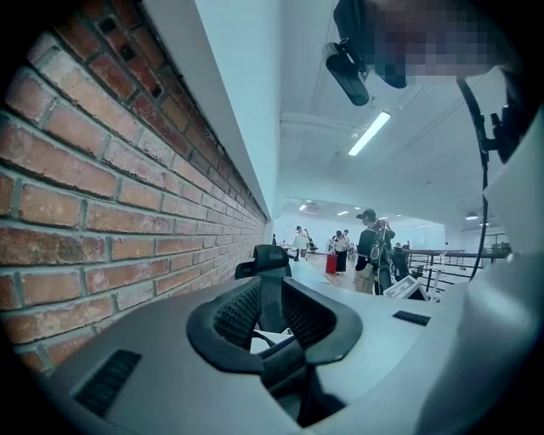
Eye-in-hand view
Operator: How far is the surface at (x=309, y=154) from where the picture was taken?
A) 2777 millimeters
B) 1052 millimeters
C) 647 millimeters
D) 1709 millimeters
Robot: A
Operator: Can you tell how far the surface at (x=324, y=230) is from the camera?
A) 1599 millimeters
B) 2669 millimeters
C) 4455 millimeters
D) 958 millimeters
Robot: C
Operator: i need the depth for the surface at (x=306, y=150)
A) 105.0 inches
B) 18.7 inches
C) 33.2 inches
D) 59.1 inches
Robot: A
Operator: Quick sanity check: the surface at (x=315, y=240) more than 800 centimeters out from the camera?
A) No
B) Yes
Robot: A
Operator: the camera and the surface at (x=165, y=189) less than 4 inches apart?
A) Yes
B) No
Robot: B
